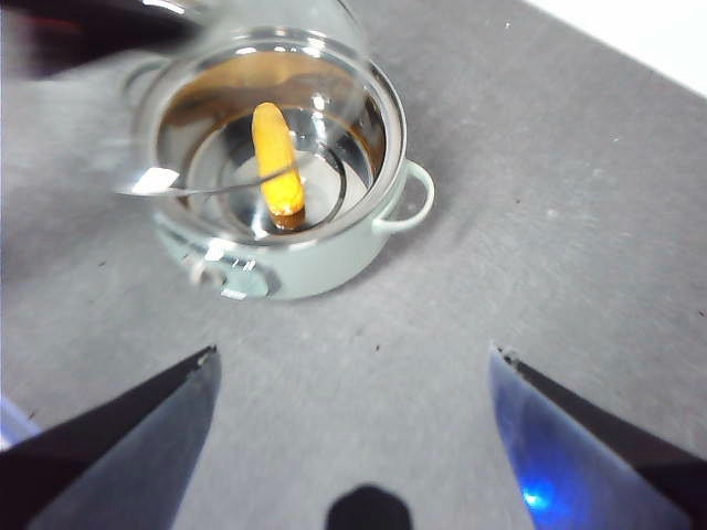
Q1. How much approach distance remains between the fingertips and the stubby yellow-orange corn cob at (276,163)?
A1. about 13.6 inches

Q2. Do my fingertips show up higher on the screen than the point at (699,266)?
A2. no

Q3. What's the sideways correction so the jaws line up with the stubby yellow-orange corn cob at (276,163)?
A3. left 3.1 inches

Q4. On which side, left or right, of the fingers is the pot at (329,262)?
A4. left

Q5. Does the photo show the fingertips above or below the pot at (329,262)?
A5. below

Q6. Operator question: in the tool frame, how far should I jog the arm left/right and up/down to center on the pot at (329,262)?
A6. left 1.1 inches, down 3.3 inches

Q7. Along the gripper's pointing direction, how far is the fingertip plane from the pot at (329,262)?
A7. about 11.5 inches

